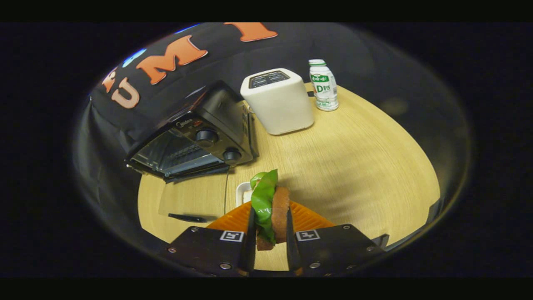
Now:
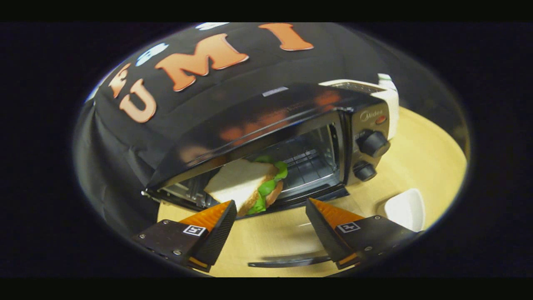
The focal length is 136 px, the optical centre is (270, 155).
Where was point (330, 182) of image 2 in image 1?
[218, 160]
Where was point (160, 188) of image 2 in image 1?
[131, 158]
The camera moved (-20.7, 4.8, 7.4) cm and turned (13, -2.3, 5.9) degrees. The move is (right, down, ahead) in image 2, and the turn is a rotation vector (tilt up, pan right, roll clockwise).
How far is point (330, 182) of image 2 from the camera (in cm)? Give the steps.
Match in image 1: (218, 160)
Lens distortion: too large to triangulate
Depth by eye ≈ 21.9 cm
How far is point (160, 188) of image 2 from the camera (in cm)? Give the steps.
Match in image 1: (131, 158)
Lens distortion: too large to triangulate
Depth by eye ≈ 17.5 cm
